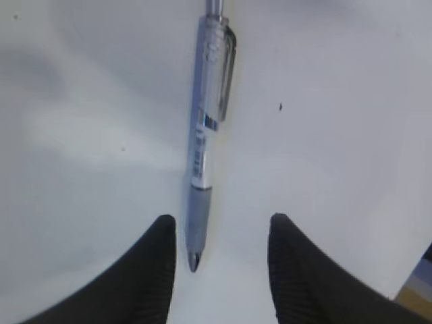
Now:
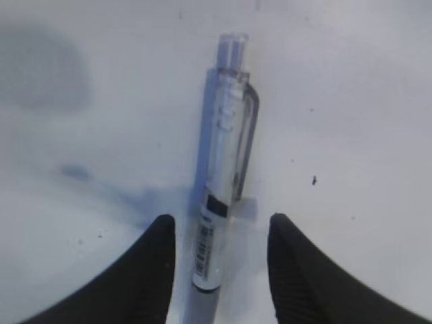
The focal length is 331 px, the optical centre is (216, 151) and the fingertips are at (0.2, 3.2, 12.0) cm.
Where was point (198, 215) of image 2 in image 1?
[193, 129]
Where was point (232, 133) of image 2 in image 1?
[217, 64]
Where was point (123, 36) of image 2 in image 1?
out of view
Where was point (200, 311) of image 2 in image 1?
[198, 206]
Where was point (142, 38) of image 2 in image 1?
out of view
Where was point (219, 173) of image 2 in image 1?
[208, 95]
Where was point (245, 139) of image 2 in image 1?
[227, 71]
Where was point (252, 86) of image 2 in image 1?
[231, 28]
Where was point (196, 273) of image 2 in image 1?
[193, 175]
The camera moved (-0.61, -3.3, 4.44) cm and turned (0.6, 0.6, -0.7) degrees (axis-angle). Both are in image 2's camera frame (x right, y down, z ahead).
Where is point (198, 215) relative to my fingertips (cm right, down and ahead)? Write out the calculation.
In image 1: (193, 129)
Lens distortion: small
Corrected for the turn = (193, 129) rotated by (-0.6, -0.6, 0.7) degrees = (190, 132)
Shift in y = 132 - 215 = -83 px
Pixels from centre = 132 - 151 = -19 px
Depth = (focal length * move down - pixels from centre * move ahead) / shift = (331 * (-3.3) - (-19) * 4.44) / (-83) = (-1092.3 - (-84.36)) / (-83) = -1007.94 / (-83) = 12.1 cm
Right of the camera = (x - centre x) * depth / focal length = (198 - 216) * 12.1 / 331 = -0.7 cm
Down from the camera = (y - centre y) * depth / focal length = (215 - 151) * 12.1 / 331 = 2.3 cm
Offset = (right, down, depth) - fingertips = (-0.7, 2.3, 12.1) - (0.2, 3.2, 12.0) = (-0.9, -0.9, 0.1) cm
Between the fingers? yes
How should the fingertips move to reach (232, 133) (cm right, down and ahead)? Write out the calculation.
In image 1: (217, 64)
Lens distortion: small
Corrected for the turn = (217, 64) rotated by (-0.6, -0.6, 0.7) degrees = (215, 68)
Shift in y = 68 - 133 = -65 px
Pixels from centre = 68 - 151 = -83 px
Depth = (focal length * move down - pixels from centre * move ahead) / shift = (331 * (-3.3) - (-83) * 4.44) / (-65) = (-1092.3 - (-368.52)) / (-65) = -723.78 / (-65) = 11.1 cm
Right of the camera = (x - centre x) * depth / focal length = (232 - 216) * 11.1 / 331 = 0.5 cm
Down from the camera = (y - centre y) * depth / focal length = (133 - 151) * 11.1 / 331 = -0.6 cm
Offset = (right, down, depth) - fingertips = (0.5, -0.6, 11.1) - (0.2, 3.2, 12.0) = (0.3, -3.8, -0.9) cm
Between the fingers? no
